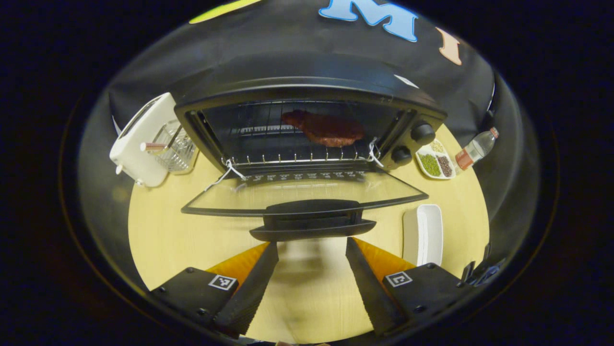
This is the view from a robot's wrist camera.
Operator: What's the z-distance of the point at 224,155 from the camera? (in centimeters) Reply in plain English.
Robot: In this image, the depth of the point at 224,155 is roughly 21.1 centimetres.
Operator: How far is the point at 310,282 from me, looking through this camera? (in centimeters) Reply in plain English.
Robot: By my estimate, the point at 310,282 is 18.6 centimetres from the camera.
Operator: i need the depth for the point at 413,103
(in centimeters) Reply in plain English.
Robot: By my estimate, the point at 413,103 is 12.6 centimetres from the camera.
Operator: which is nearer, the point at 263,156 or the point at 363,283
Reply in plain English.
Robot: Looking at the point at 263,156 and the point at 363,283, what sits nearer the lens is the point at 363,283.
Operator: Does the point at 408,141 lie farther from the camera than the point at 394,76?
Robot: Yes.
